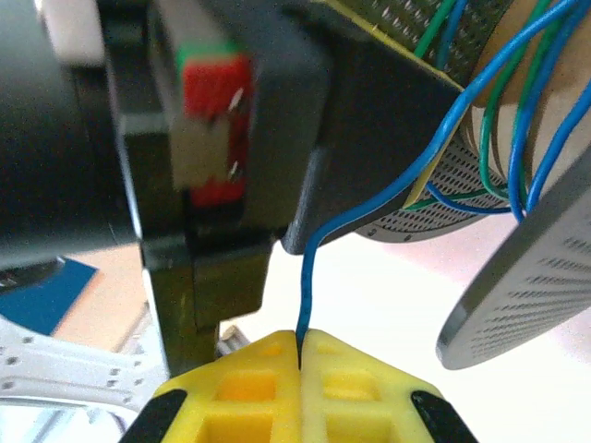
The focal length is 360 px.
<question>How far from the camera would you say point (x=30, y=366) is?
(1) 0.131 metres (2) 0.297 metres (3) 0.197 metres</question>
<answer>2</answer>
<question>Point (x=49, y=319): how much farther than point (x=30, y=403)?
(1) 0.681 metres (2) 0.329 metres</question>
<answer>2</answer>
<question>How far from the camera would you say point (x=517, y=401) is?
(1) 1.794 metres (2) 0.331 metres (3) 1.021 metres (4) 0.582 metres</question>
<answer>2</answer>
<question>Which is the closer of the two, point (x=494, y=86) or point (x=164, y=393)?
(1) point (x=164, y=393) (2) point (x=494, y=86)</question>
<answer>1</answer>
